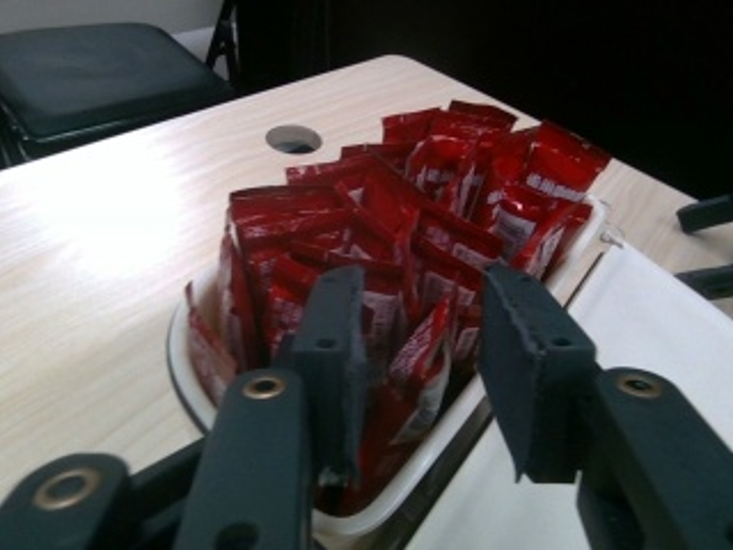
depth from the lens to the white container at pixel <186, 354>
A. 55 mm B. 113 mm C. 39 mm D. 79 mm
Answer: B
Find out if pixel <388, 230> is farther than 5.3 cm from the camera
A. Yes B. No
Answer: A
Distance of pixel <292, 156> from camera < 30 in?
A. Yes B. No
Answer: A
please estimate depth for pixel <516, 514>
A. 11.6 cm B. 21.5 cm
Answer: A
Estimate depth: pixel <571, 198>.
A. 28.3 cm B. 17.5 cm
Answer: B
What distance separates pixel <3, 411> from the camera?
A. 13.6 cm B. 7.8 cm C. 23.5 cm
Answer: C
